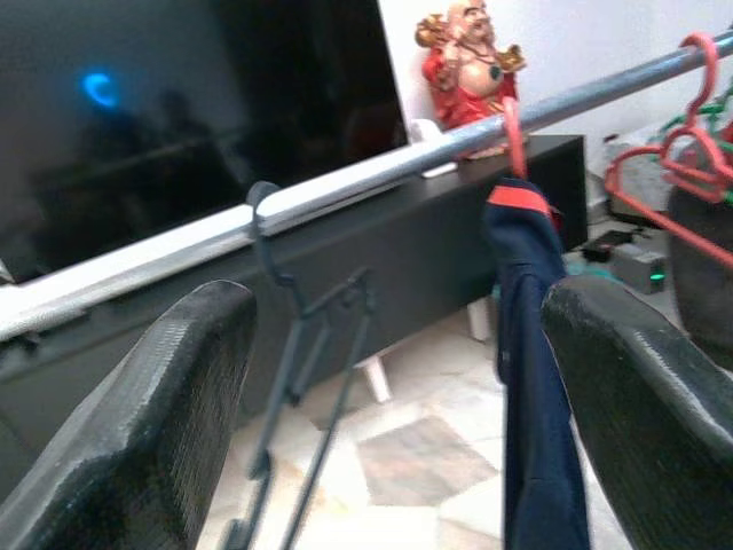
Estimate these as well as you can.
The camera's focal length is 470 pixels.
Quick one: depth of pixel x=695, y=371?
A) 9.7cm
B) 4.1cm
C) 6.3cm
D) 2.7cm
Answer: C
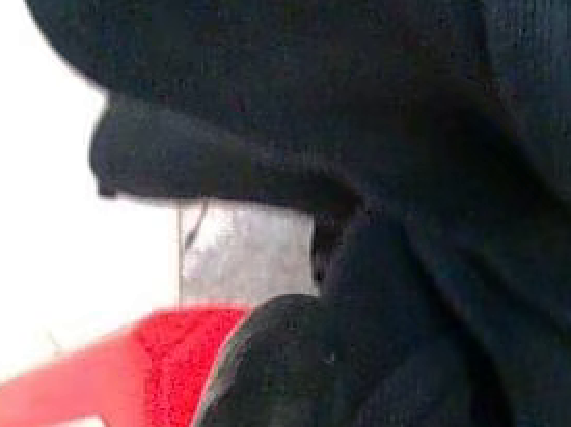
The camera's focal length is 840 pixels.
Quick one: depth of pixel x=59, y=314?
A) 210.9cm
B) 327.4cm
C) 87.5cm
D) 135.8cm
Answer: C
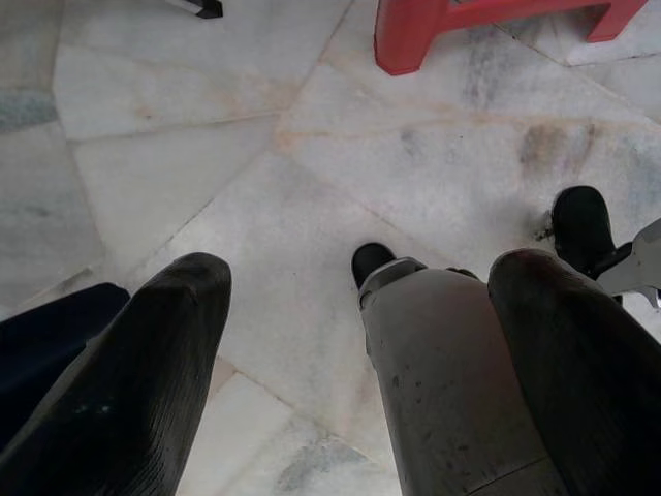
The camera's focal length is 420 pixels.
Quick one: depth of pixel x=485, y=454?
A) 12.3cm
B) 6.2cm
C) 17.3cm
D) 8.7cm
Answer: D
